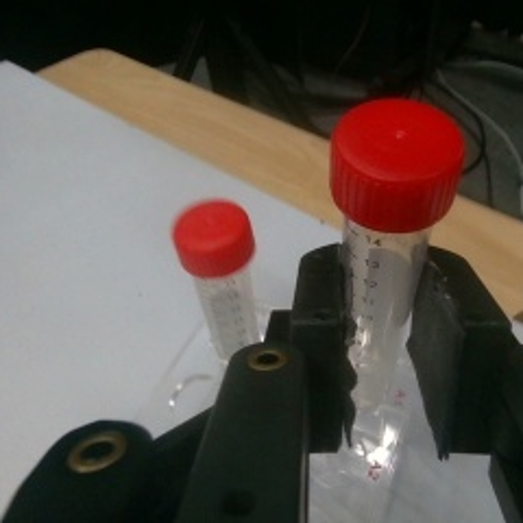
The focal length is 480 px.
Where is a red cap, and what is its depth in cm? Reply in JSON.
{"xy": [395, 142], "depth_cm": 7.0}
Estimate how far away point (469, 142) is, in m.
1.448
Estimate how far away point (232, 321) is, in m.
0.146
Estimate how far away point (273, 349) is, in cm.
7.2
